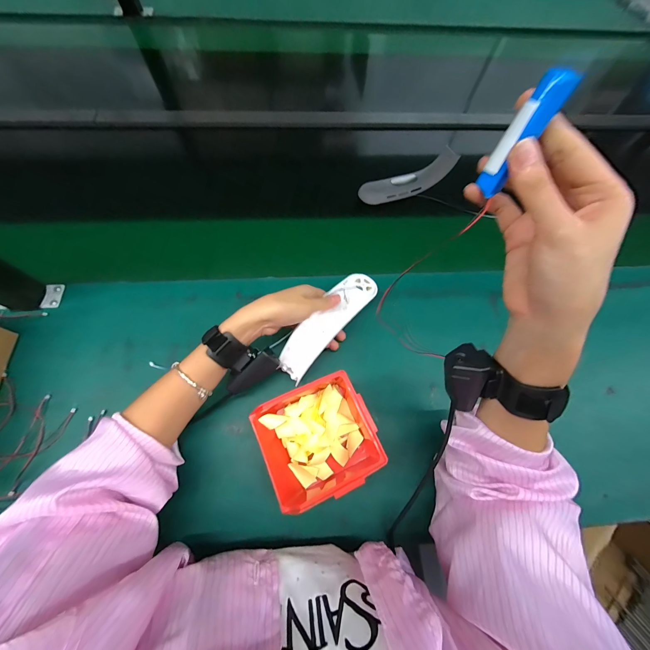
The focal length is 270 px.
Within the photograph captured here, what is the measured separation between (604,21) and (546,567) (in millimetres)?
1590

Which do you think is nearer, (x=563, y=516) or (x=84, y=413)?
(x=563, y=516)

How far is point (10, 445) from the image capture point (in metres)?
0.350

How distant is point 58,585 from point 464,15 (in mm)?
1689

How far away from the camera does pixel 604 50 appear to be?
3.198 feet

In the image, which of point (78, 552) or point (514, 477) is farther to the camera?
point (514, 477)

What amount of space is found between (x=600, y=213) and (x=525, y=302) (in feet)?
0.214

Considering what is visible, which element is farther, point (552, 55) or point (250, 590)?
point (552, 55)

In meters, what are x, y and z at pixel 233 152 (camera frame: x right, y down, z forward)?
(-0.345, -0.653, 1.037)

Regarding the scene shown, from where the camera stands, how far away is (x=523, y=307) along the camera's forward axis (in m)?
0.203

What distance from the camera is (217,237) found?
494mm

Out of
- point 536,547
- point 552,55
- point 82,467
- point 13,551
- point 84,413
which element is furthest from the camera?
point 552,55

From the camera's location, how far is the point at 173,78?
135.5 cm

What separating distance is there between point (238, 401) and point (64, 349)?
27.5 cm

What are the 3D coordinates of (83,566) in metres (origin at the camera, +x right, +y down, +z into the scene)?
(-0.174, 0.174, 0.198)

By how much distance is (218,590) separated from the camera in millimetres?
214

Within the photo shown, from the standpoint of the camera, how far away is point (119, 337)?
16.37 inches

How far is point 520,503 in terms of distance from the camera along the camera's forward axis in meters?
0.259

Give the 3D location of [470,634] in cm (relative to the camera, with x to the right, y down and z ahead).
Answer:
(10.4, 22.2, 19.7)

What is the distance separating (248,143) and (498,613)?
1259 millimetres

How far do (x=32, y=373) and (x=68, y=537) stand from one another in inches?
11.78

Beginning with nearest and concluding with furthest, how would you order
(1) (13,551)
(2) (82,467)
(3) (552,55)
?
(1) (13,551), (2) (82,467), (3) (552,55)

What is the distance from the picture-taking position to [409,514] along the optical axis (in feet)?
1.147
